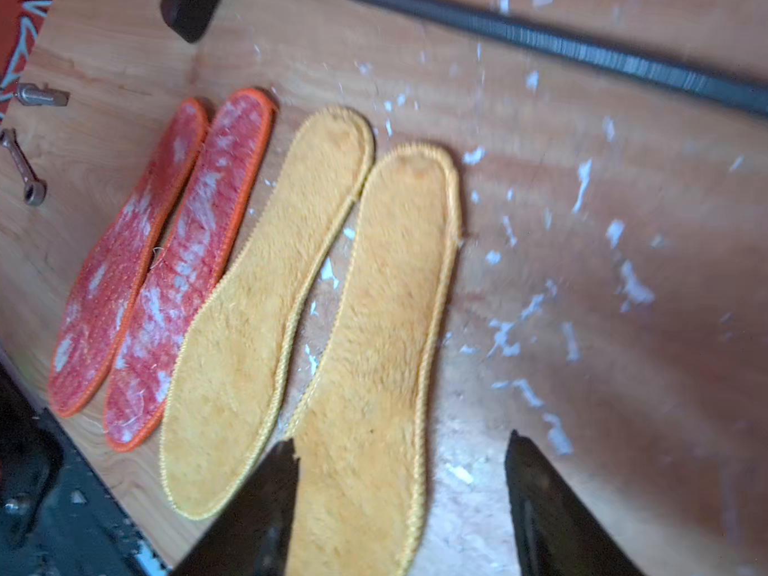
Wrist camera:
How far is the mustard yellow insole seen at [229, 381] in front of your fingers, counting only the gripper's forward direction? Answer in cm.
10.2

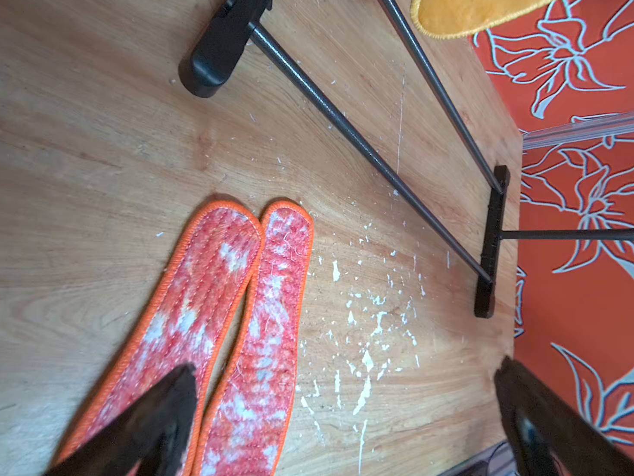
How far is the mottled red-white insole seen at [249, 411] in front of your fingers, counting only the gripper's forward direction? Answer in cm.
7.5

